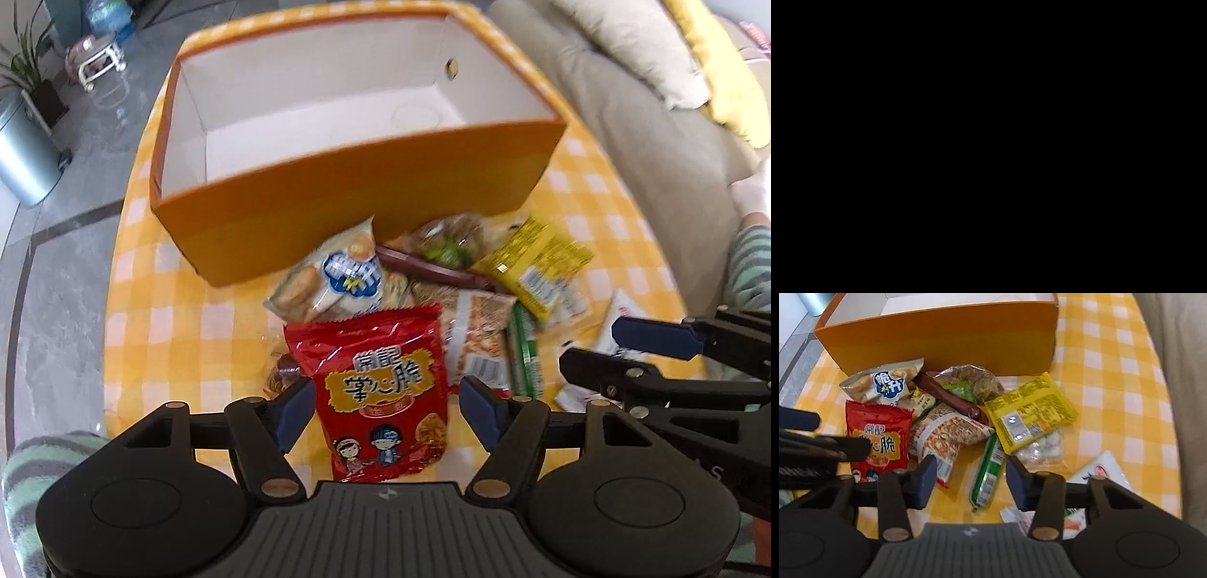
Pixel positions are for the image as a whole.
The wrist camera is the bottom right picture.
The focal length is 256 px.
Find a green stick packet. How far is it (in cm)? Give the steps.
Position in the image: (988, 474)
Edge pixels: (976, 510), (999, 441)
Size in the image = sqrt((999 - 976)^2 + (510 - 441)^2) = 73 px
Physical size ≈ 7.7 cm
Depth = focal length * physical size / size in the image = 256 * 7.7 / 73 = 27.0 cm
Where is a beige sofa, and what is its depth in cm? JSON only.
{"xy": [1179, 325], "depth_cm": 38.8}
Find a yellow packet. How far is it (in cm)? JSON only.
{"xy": [1030, 417], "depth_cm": 27.1}
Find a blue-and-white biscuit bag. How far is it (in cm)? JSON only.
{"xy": [883, 382], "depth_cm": 27.4}
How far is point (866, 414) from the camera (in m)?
0.259
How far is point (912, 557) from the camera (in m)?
0.047
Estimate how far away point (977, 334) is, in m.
0.267
